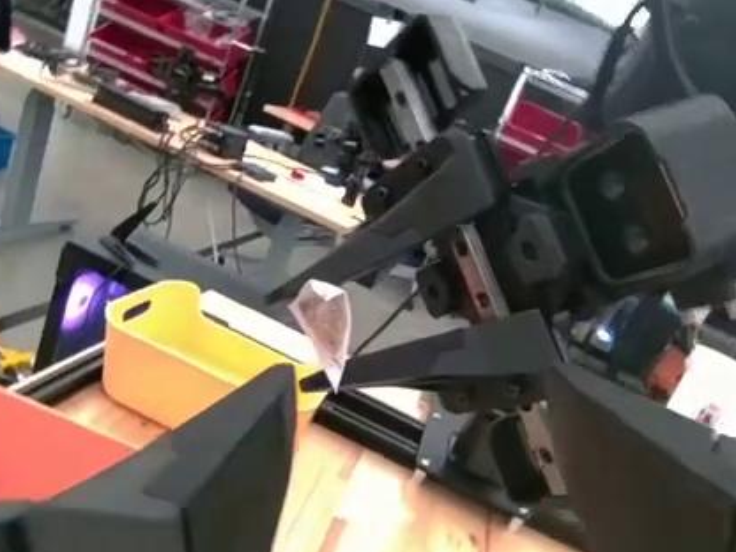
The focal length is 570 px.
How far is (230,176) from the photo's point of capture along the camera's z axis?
184.8 cm

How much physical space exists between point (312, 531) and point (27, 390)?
0.25 metres

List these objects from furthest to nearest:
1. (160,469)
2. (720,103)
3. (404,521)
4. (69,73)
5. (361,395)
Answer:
(69,73), (361,395), (404,521), (720,103), (160,469)

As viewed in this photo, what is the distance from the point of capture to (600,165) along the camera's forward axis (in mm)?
180

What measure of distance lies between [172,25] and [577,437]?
4962mm

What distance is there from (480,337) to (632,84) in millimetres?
125

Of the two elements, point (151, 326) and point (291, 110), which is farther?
point (291, 110)

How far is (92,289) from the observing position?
1208mm

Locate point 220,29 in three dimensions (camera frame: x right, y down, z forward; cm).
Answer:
(-112.4, -187.9, 441.4)

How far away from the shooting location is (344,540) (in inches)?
17.97

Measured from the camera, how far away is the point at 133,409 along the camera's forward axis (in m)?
0.49

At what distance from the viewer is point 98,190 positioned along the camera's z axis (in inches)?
133.17

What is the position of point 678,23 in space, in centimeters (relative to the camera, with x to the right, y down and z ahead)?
(11.2, -9.1, 20.6)

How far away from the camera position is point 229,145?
1950 millimetres

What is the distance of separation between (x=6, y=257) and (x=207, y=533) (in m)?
2.76

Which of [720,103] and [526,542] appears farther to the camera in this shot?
[526,542]

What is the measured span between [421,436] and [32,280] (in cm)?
220.6

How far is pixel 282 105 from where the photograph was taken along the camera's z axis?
4.66 meters

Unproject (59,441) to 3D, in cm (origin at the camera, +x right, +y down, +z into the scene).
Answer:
(-19.0, 10.2, 34.9)

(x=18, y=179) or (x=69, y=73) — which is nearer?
(x=69, y=73)

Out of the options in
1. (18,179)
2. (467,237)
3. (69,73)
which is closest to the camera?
(467,237)

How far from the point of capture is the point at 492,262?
204 mm

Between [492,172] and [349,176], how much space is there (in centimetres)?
224.7
